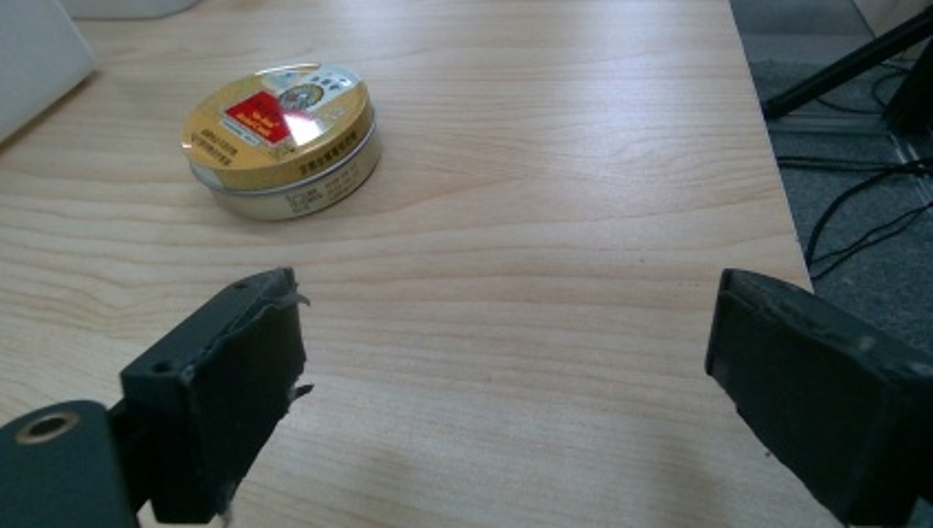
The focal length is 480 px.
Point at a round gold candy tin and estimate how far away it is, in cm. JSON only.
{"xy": [280, 141], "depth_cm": 16.2}
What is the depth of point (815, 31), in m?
1.417
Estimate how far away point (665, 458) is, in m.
0.109
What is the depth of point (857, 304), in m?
0.828
